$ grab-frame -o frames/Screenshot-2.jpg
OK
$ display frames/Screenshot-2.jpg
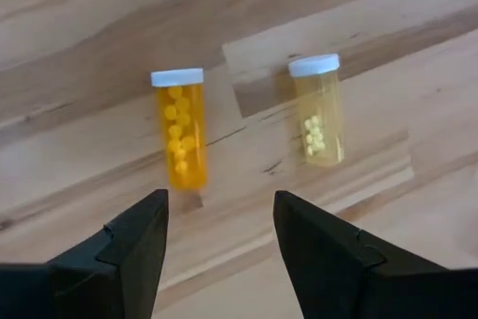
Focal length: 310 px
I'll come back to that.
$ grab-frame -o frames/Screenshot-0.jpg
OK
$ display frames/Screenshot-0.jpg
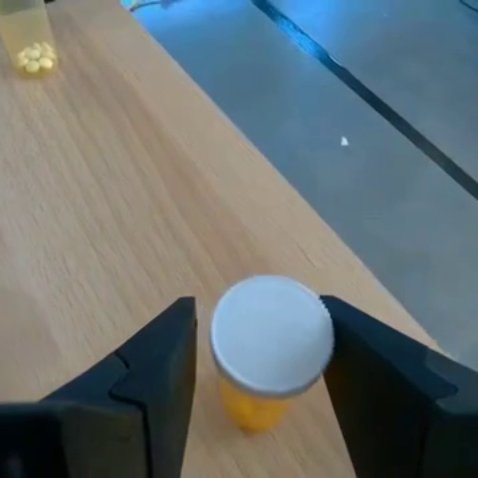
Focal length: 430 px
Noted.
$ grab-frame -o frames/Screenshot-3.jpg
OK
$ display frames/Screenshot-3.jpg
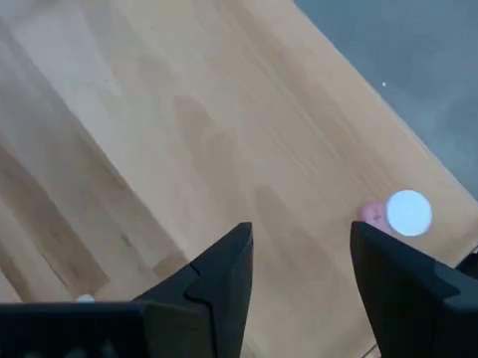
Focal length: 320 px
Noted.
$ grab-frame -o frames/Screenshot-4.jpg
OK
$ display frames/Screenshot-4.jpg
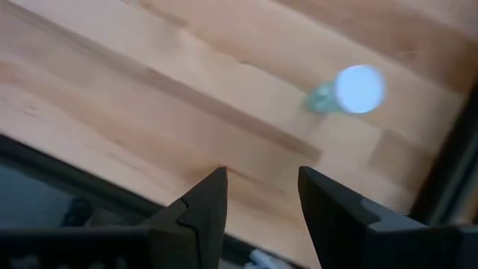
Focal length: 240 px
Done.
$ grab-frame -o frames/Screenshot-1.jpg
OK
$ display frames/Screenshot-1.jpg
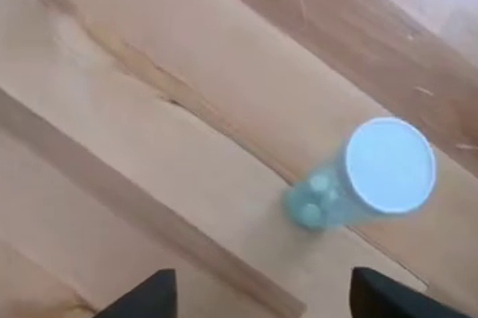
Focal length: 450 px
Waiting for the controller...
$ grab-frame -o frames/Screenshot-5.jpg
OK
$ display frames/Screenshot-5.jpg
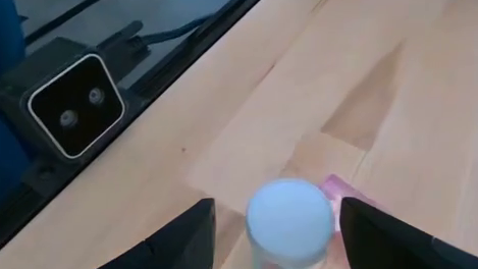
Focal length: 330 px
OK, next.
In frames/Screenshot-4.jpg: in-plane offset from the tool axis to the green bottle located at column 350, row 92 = Right: 5 cm, then up: 3 cm.
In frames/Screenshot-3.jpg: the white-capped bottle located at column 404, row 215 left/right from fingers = Right: 6 cm.
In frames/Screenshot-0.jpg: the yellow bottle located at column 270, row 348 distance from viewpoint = 9 cm.
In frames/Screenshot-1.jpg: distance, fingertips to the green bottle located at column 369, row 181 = 4 cm.
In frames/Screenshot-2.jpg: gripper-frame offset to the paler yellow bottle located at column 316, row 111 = Right: 6 cm, then up: 1 cm, then forward: 9 cm.
